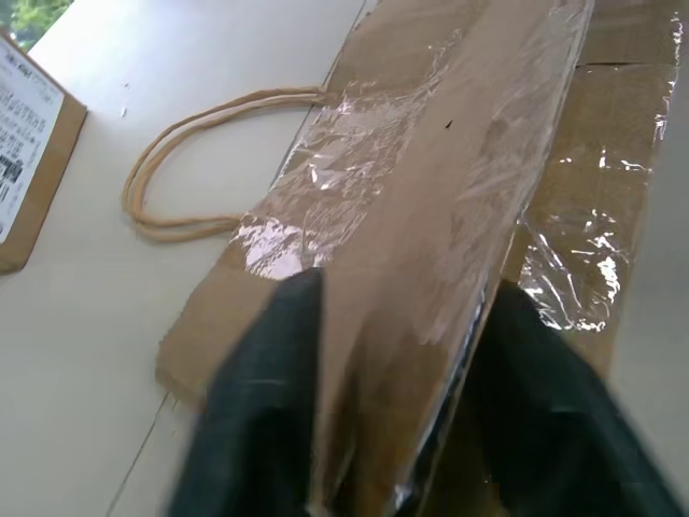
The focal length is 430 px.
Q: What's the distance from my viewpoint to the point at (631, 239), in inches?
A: Around 4.0 inches.
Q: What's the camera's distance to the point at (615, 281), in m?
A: Around 0.099 meters.
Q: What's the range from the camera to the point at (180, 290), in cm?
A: Around 16.7 centimeters.
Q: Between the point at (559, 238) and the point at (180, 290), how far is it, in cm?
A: Around 13.4 centimeters.
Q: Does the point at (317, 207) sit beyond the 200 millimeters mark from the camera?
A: No.
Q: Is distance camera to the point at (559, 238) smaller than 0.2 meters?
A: Yes.
